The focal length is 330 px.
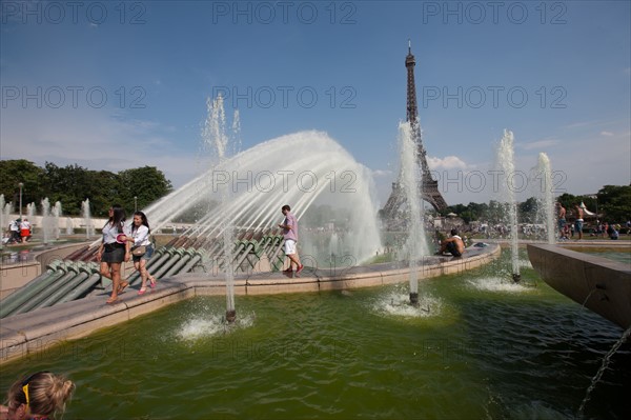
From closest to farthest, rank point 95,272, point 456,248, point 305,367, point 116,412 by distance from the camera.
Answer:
point 116,412
point 305,367
point 95,272
point 456,248

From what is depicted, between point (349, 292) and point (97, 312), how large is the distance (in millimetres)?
5447

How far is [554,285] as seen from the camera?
20.8 feet

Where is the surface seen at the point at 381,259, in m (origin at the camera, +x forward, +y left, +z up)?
(18.47, -3.73, -2.81)

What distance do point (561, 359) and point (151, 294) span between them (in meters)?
7.40

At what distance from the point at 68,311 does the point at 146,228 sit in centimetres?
198

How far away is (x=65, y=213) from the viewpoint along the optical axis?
205 feet

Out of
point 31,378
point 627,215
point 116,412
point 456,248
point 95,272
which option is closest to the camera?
point 31,378

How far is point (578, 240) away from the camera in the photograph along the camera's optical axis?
2308 cm

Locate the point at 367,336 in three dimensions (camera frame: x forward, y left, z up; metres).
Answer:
(5.54, -0.89, -2.15)

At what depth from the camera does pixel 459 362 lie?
458 cm

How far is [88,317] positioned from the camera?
5496 millimetres

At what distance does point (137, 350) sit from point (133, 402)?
143 centimetres

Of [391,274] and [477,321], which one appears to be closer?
[477,321]

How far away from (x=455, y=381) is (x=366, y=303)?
11.2 ft

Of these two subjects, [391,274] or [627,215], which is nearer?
[391,274]

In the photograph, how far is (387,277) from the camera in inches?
366

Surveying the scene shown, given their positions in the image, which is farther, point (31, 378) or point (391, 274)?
point (391, 274)

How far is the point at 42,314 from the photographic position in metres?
5.48

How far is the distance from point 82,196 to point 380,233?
6744cm

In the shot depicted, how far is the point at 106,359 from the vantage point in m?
4.62

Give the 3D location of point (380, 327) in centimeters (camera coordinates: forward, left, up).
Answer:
(593, -118, -215)

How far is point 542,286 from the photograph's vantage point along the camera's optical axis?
9.42 meters
